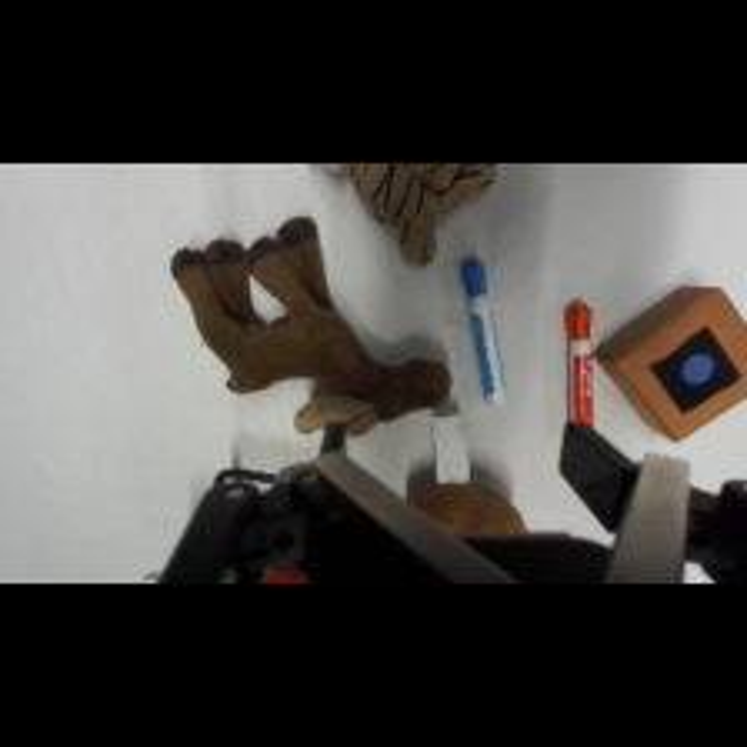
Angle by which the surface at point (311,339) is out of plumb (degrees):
83
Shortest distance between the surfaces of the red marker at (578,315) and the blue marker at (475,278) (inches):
2.0
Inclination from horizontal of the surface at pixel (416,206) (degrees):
41
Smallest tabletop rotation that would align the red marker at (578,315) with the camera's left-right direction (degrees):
84
